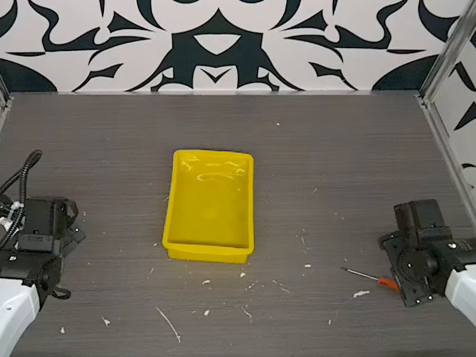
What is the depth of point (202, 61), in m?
1.175
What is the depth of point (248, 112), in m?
1.254
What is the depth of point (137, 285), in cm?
90.1
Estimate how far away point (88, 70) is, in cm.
122.9
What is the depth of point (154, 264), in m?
0.934
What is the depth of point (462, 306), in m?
0.559
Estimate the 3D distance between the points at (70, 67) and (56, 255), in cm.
67.0
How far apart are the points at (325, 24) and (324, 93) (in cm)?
21.7
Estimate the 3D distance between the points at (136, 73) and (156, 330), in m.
0.670
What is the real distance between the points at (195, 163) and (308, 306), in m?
0.403
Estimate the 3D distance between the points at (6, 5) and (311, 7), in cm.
72.7
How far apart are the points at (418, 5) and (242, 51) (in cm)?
43.4
